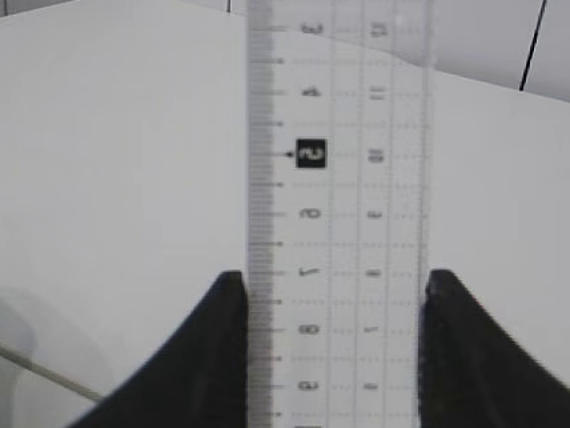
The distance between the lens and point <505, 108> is 64.1 centimeters.
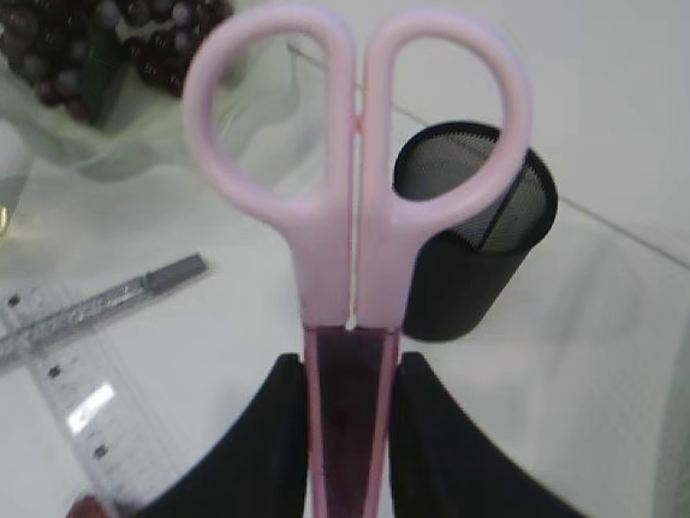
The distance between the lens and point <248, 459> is 8.1 centimeters.
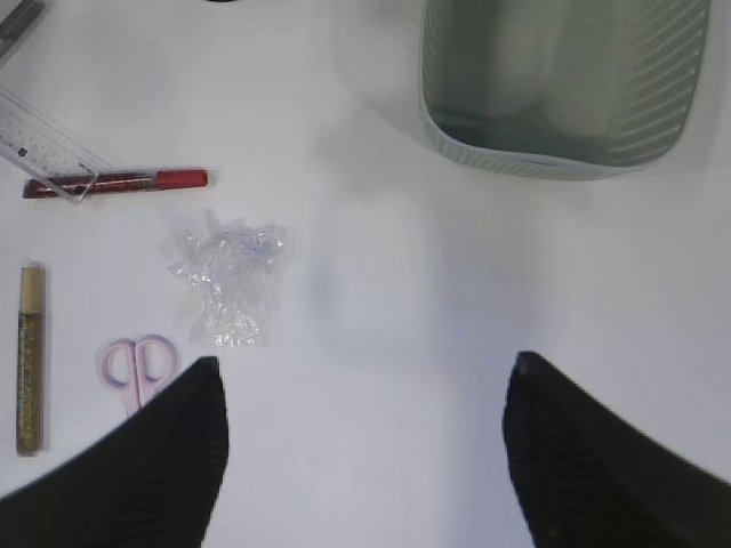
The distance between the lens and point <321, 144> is 40.7 centimeters.
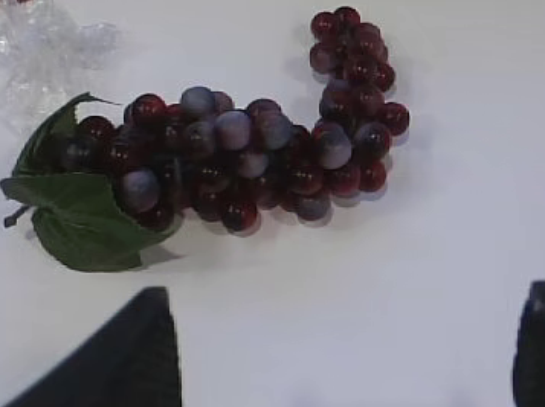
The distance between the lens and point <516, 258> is 37.3 centimeters.
